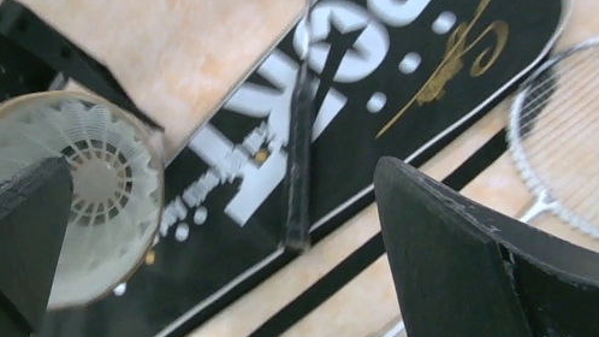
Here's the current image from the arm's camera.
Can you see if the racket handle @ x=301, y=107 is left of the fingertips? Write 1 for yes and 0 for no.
0

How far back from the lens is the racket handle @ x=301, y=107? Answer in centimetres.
It's roughly 54.9 cm from the lens.

